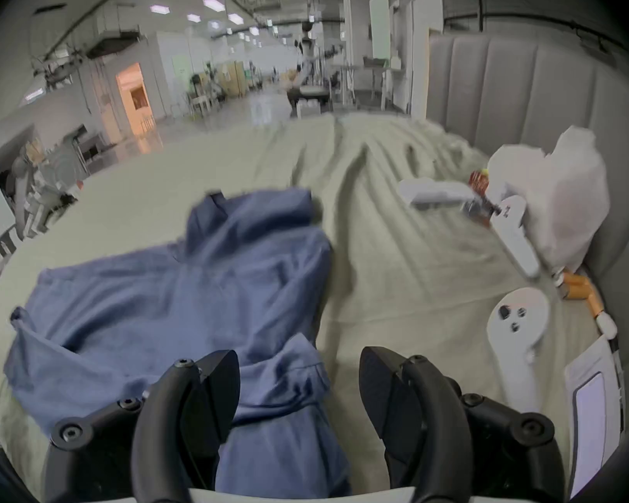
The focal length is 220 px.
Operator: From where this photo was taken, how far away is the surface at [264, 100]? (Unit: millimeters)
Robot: 4372 millimeters or so.
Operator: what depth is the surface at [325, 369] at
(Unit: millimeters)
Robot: Close to 165 millimeters.
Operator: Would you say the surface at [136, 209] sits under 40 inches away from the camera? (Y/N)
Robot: Y
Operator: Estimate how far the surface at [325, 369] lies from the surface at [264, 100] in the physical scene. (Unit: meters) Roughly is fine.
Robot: approx 5.72 meters
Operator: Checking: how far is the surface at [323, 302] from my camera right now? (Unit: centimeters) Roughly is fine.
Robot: The camera is 21 centimeters from the surface at [323, 302].
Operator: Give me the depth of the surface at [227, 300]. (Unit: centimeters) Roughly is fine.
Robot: Estimated at 21 centimeters.
